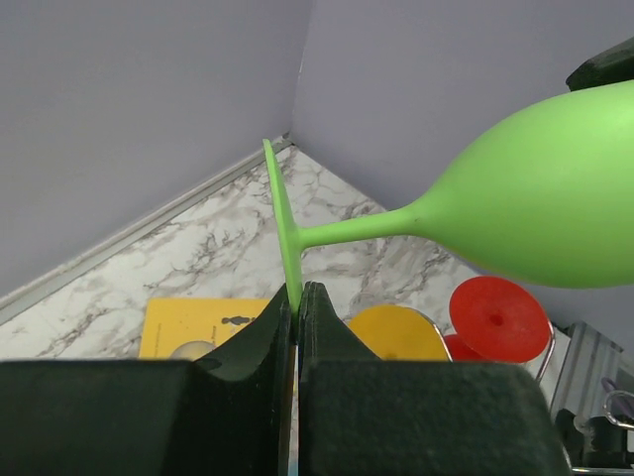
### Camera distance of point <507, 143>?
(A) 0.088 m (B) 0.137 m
B

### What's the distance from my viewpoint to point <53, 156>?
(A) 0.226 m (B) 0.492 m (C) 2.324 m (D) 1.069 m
B

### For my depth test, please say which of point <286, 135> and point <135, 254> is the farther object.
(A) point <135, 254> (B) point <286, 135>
B

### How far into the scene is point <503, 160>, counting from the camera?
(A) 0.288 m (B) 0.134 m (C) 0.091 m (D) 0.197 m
B

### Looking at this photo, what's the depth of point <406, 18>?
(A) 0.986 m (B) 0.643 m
B

